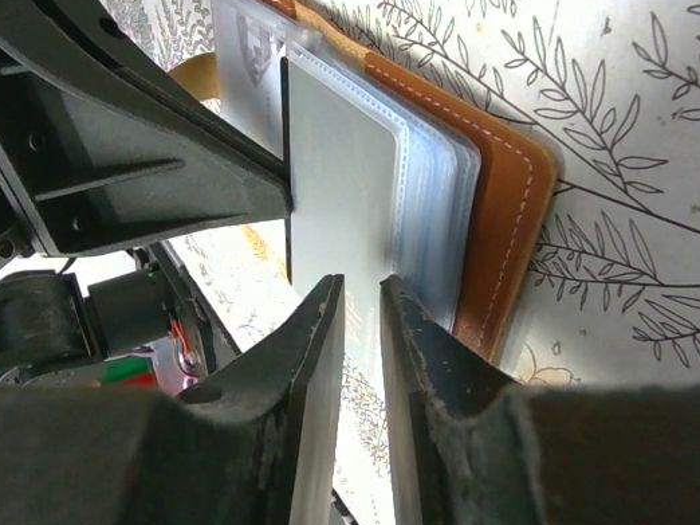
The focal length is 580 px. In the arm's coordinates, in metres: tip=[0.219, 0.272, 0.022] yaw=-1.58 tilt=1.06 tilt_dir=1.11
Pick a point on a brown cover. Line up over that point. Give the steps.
Brown cover: at (502, 210)
Where the gripper would land: (421, 264)
Error right in the picture ≈ 0.033 m
Error up in the picture ≈ 0.031 m
Picture right, in the arm's axes = (cos(yaw), sin(yaw)) = (cos(-1.58), sin(-1.58)) = (-0.009, -1.000)
Picture up, in the arm's axes = (-sin(yaw), cos(yaw)) = (1.000, -0.009)
Move = error right × picture right + error up × picture up = 0.033 × (-0.009, -1.000) + 0.031 × (1.000, -0.009) = (0.031, -0.033) m
Goal = tip + move = (0.219, 0.272) + (0.031, -0.033) = (0.250, 0.239) m
Length of the move = √(0.031² + (-0.033)²) = 0.045 m
Lined up already (within 0.02 m)? 0.045 ≥ 0.02, so no
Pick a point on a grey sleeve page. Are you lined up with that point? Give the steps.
Grey sleeve page: at (341, 183)
Where the gripper would land: (421, 264)
Error right in the picture ≈ -0.020 m
Error up in the picture ≈ 0.019 m
Picture right, in the arm's axes = (cos(yaw), sin(yaw)) = (cos(-1.58), sin(-1.58)) = (-0.009, -1.000)
Picture up, in the arm's axes = (-sin(yaw), cos(yaw)) = (1.000, -0.009)
Move = error right × picture right + error up × picture up = -0.020 × (-0.009, -1.000) + 0.019 × (1.000, -0.009) = (0.019, 0.020) m
Goal = tip + move = (0.219, 0.272) + (0.019, 0.020) = (0.238, 0.292) m
Length of the move = √(0.019² + 0.020²) = 0.028 m
Lined up (within 0.02 m)? 0.028 ≥ 0.02, so no
